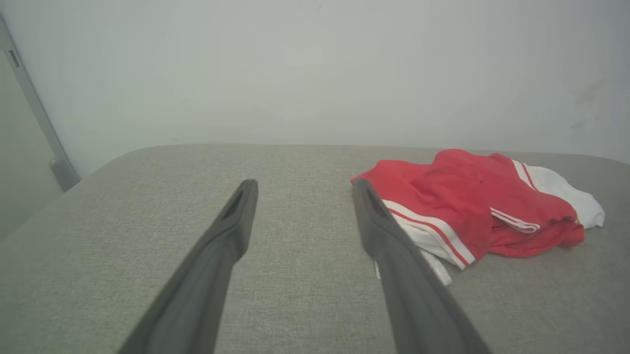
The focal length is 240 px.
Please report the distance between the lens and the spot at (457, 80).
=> about 57.5cm
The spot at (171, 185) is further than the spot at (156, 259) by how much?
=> about 10.6cm
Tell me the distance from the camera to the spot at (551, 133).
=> about 64.8cm
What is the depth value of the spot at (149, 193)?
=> about 31.8cm
